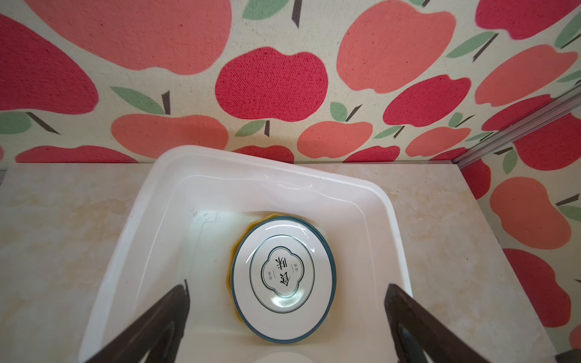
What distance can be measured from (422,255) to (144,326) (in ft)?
1.914

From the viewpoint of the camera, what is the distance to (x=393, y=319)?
0.087 metres

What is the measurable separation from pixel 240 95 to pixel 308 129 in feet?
0.535

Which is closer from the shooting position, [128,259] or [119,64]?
[128,259]

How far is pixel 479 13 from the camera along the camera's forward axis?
0.291 m

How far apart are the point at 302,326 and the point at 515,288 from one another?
0.605m

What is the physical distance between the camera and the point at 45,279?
0.302 m

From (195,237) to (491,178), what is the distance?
864 mm

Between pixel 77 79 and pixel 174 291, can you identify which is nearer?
pixel 174 291

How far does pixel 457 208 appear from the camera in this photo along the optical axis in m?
0.592

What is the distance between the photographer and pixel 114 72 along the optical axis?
10.20 inches

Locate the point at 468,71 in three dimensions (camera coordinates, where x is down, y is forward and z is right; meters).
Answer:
(-0.186, 0.380, 0.342)

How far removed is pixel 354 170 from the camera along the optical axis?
1.808ft

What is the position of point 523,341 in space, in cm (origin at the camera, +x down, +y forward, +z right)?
(35.1, 46.6, 54.5)

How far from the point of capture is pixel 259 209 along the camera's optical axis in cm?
39.2

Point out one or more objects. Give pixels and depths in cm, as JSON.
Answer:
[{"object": "white plate", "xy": [283, 276], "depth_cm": 34.9}]

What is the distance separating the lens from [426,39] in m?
0.309
